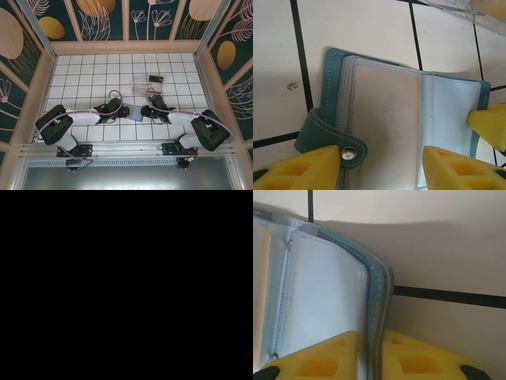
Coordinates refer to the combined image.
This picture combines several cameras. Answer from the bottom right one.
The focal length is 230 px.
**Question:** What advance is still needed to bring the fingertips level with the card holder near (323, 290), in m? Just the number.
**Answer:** 0.019

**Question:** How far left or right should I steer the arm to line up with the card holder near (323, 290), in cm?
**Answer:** 2.0 to the left

